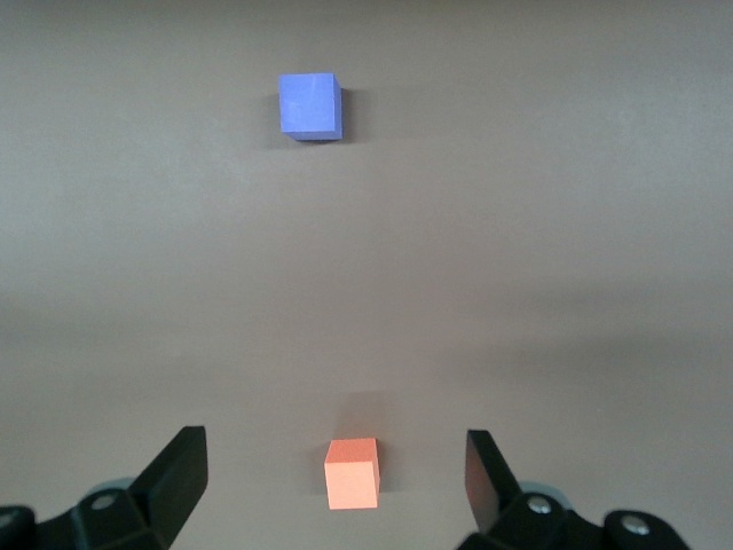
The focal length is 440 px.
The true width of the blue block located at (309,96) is 64 mm.
